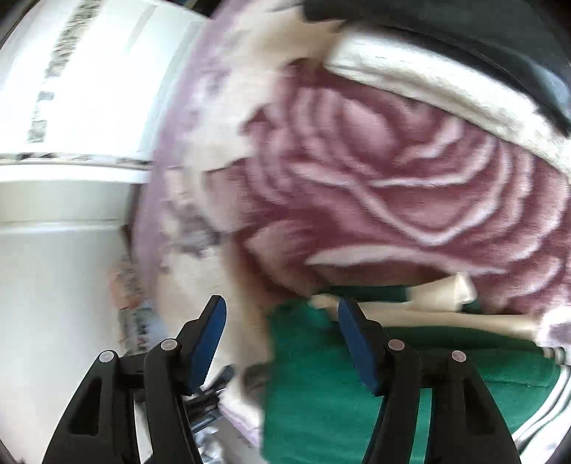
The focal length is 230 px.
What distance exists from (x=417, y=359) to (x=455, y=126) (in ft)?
0.613

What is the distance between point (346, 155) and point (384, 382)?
0.195 m

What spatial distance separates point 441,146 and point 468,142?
0.027m

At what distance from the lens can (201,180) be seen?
0.363 metres

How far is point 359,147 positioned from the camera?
19.8 cm

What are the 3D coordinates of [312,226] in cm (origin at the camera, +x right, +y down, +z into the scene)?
(2.7, -0.6, 23.3)

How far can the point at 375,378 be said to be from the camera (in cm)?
6.0

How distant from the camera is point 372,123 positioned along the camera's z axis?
0.618 feet

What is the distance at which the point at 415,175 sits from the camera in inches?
6.58

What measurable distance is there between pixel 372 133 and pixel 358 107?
0.116 ft

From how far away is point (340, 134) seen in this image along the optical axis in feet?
0.687

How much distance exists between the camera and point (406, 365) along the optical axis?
0.056 metres

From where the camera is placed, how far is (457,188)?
146 millimetres

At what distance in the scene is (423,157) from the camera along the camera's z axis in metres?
0.162

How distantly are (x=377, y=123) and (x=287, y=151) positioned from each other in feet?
0.348

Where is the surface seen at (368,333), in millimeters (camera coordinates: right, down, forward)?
(32, 39, 78)

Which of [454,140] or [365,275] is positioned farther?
[365,275]

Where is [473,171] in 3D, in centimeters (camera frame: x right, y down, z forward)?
(15.3, -5.1, 13.4)

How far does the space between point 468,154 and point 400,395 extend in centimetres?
18.6
